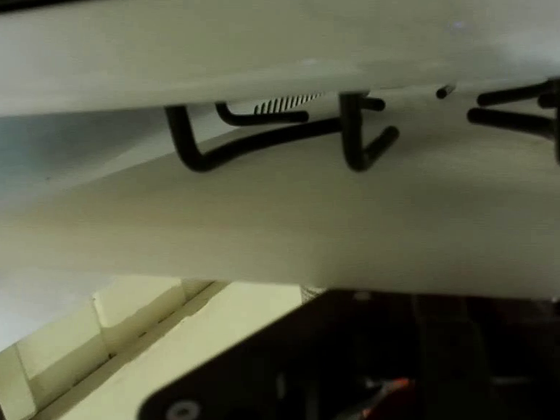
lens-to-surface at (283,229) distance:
4.6 inches
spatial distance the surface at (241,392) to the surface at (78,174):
7.2 inches
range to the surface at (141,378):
14.8 inches
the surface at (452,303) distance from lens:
4.4 inches
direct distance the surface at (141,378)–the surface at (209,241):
11.2 inches
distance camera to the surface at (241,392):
3.6 inches
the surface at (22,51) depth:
5.7 inches
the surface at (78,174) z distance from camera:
9.8 inches
